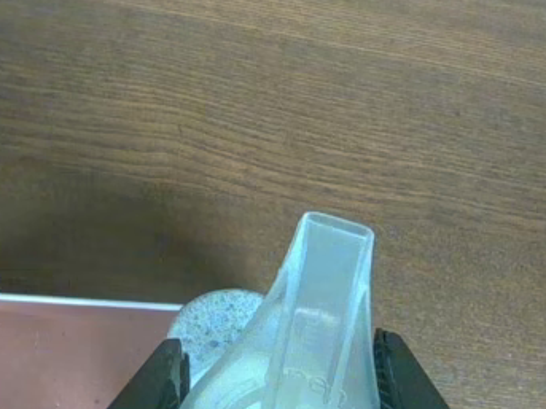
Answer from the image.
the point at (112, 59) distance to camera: 0.292m
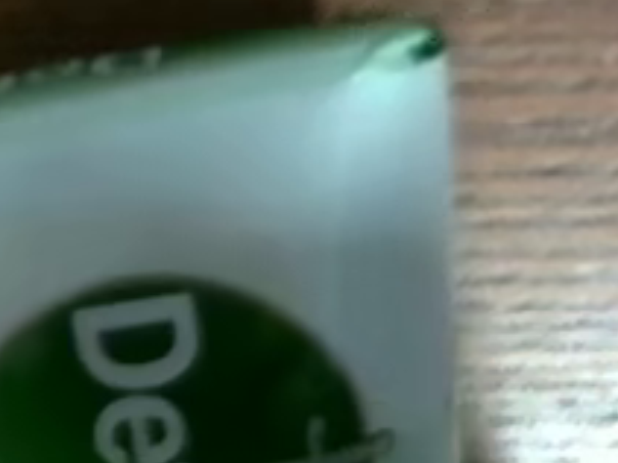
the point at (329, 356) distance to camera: 0.069m
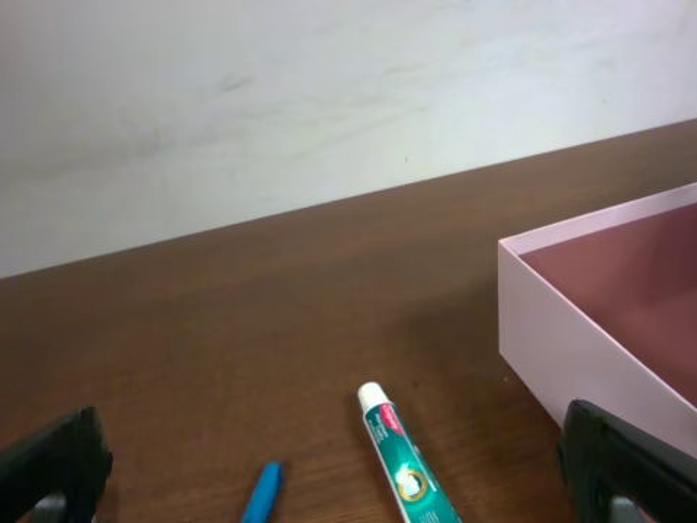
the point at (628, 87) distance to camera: 0.600m
